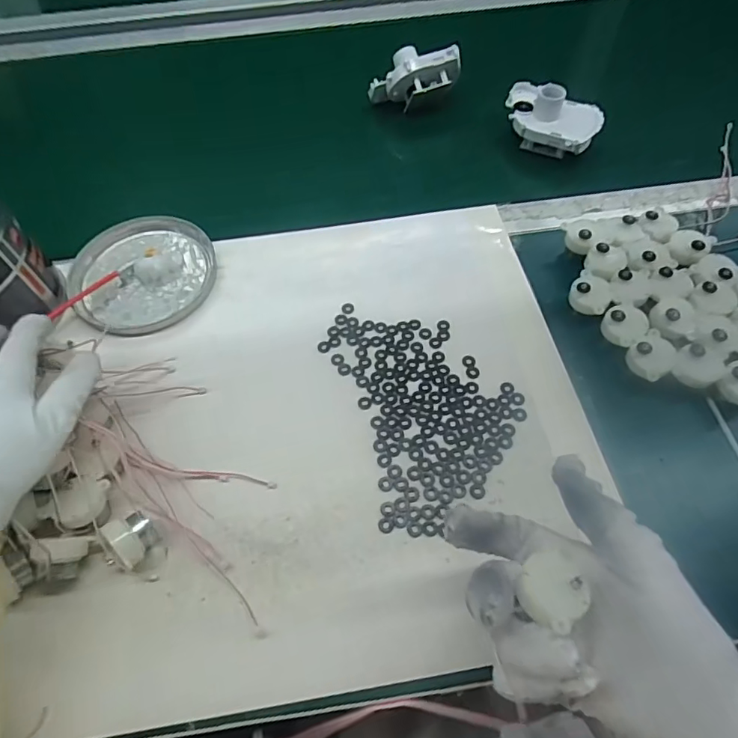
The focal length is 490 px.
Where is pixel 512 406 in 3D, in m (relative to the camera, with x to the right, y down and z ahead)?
(0.110, 0.028, 0.377)

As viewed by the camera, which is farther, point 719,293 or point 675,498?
point 719,293

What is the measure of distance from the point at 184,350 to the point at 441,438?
0.225 metres

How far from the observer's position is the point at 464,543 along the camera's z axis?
0.828 feet

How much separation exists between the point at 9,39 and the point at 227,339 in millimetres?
662

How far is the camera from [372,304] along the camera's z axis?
431 millimetres

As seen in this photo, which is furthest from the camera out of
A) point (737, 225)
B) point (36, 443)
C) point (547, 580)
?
point (737, 225)

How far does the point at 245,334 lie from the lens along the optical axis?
1.382 ft

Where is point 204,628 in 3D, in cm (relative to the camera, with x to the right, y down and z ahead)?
(-10.3, 16.2, 30.7)

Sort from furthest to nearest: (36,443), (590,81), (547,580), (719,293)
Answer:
1. (590,81)
2. (719,293)
3. (36,443)
4. (547,580)

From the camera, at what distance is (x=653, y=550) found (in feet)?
0.765

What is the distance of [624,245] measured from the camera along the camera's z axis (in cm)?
42.2

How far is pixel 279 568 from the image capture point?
323 millimetres

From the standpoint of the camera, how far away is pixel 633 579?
231 mm

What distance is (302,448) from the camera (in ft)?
1.200

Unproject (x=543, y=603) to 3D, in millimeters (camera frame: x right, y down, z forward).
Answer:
(80, 108, 226)

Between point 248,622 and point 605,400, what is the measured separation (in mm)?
297

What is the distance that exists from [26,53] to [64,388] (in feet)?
2.099

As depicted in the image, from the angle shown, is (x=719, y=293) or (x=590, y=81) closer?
(x=719, y=293)

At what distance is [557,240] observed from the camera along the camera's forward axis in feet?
1.472

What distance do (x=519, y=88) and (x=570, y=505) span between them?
1.513ft

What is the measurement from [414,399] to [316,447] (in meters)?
0.083

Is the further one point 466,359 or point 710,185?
point 710,185
